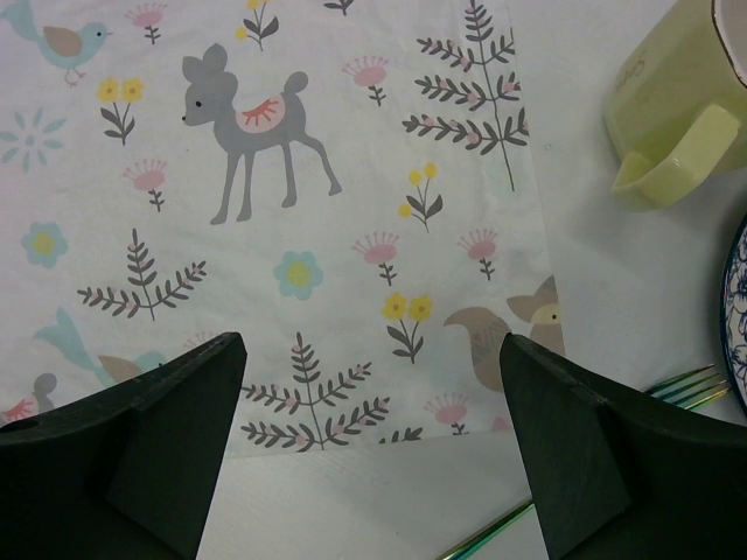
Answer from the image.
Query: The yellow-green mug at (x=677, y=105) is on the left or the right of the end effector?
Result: From what I can see, right.
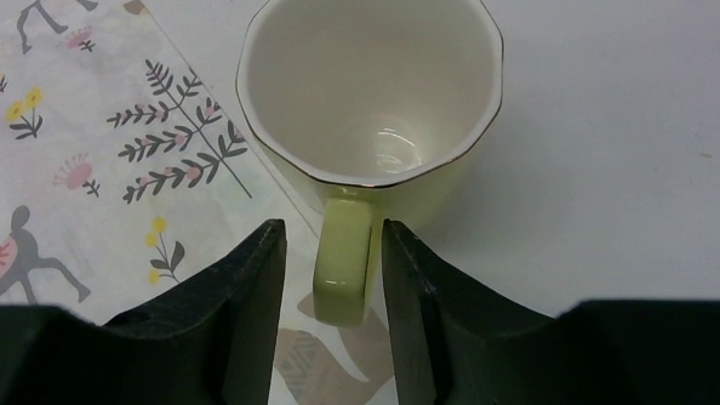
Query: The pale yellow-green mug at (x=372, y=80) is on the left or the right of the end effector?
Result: From what I can see, right.
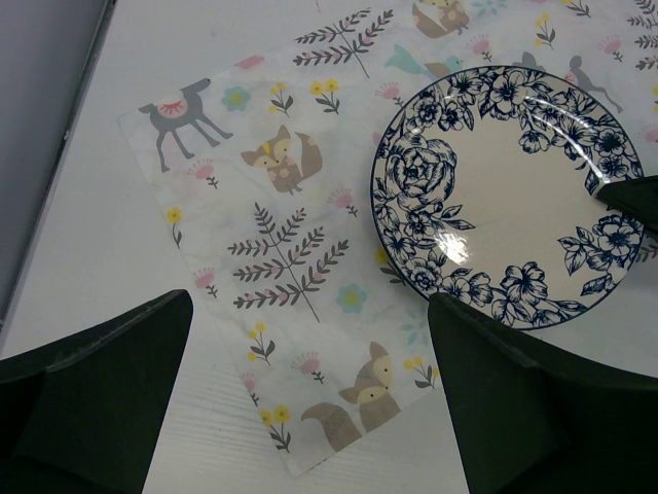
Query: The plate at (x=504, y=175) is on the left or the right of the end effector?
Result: From what I can see, right.
